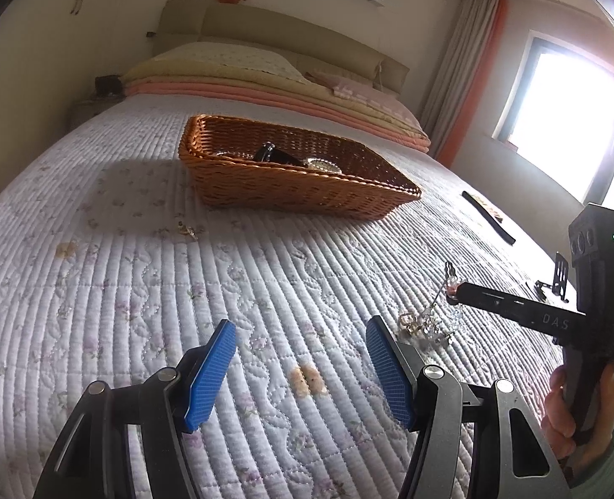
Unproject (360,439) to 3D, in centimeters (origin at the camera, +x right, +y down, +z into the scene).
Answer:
(3.0, 10.6, 11.4)

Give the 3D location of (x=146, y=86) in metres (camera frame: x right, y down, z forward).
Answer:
(-0.663, -0.687, 0.762)

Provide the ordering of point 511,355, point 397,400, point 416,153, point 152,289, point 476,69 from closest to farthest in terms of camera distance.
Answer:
point 397,400 → point 152,289 → point 511,355 → point 416,153 → point 476,69

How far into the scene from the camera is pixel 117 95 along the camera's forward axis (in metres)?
1.038

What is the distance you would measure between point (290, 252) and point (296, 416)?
0.142 m

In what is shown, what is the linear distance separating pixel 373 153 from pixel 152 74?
1.019 meters

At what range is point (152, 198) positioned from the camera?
0.229m

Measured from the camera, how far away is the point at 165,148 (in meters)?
0.335

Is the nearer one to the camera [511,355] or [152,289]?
[152,289]

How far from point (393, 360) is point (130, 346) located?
137 mm

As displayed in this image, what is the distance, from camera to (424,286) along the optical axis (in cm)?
25.3

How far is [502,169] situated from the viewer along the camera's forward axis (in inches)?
58.65

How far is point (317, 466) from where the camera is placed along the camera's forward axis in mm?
97

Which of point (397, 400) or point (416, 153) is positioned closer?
point (397, 400)

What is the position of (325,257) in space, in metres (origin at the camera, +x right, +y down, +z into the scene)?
(0.017, 0.007, 0.238)

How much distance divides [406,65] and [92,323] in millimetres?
2512

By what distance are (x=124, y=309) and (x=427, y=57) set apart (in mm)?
2681

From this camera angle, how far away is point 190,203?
0.242 m

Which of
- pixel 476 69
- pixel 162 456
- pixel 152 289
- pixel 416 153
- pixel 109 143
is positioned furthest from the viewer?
pixel 476 69

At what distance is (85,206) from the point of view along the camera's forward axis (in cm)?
18.5

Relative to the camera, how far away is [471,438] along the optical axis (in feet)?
0.395

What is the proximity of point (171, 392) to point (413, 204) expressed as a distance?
0.486 meters
